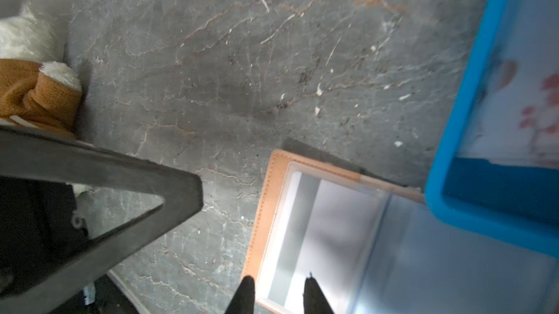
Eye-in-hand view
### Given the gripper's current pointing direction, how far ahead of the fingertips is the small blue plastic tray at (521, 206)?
1.8 centimetres

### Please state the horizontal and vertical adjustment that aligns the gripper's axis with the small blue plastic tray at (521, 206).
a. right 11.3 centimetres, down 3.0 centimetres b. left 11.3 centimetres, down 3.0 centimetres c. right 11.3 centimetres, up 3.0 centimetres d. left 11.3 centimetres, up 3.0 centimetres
c.

